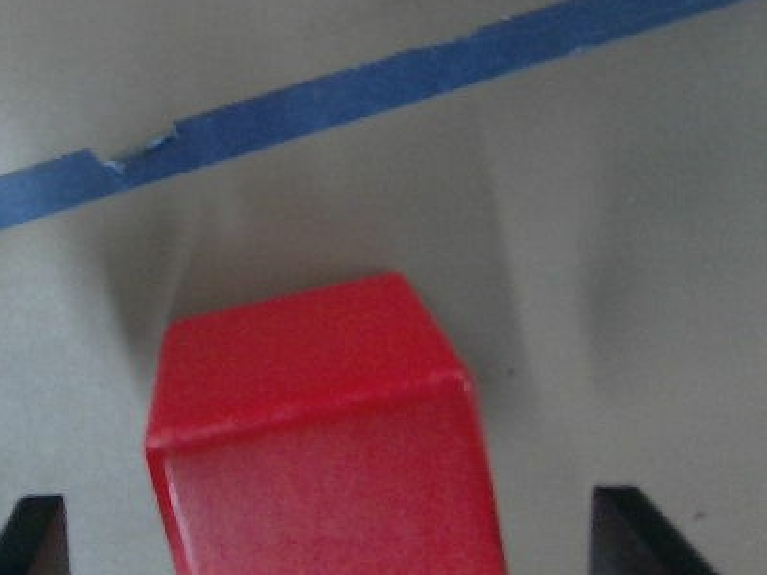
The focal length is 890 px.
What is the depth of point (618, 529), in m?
0.134
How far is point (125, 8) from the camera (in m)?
0.161
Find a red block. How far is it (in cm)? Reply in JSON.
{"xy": [319, 460], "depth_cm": 12.8}
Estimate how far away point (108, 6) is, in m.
0.161
